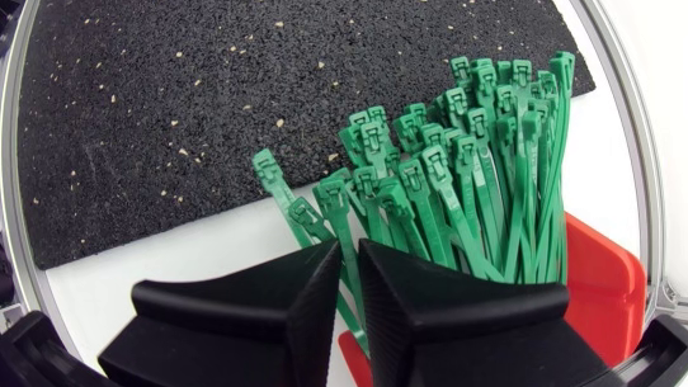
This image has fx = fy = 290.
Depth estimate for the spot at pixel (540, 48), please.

I'd say 20.4 cm.

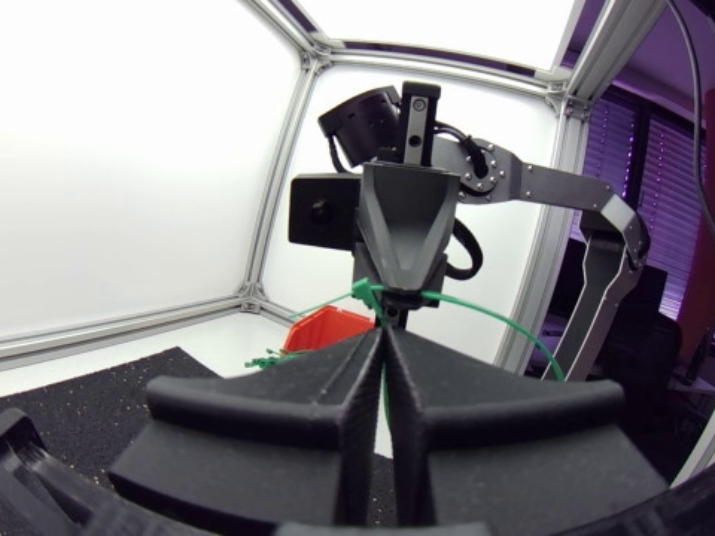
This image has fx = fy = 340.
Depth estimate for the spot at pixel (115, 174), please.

I'd say 47.8 cm.

